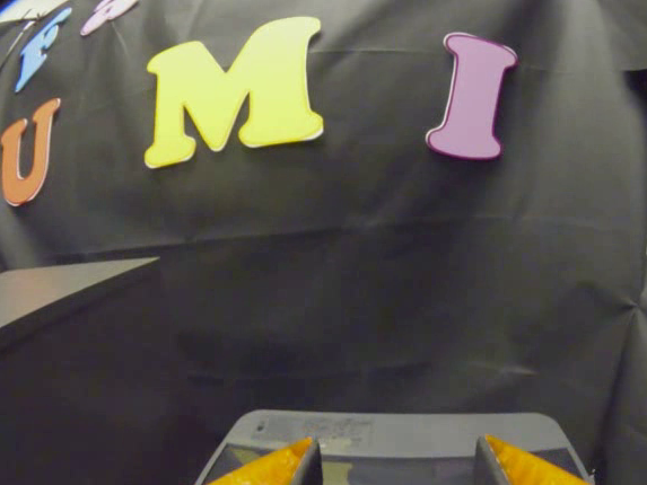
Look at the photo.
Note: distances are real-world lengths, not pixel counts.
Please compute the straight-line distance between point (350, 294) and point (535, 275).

My estimate is 0.280 meters.

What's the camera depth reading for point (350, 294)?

Its depth is about 0.530 meters.

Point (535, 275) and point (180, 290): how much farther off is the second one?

Roughly 0.105 meters.

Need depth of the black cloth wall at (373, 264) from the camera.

The black cloth wall at (373, 264) sits about 0.518 meters away.

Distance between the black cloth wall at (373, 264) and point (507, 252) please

0.198 meters

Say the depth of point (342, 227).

I'd say 0.517 meters.

